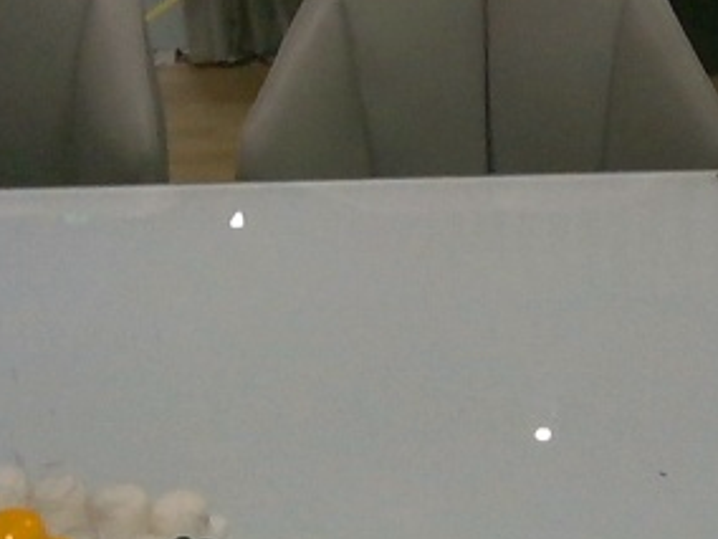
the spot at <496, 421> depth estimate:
56.9 centimeters.
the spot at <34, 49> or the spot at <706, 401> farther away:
The spot at <34, 49>.
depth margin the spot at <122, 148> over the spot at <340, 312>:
32.1 centimeters.
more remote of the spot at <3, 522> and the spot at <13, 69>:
The spot at <13, 69>.
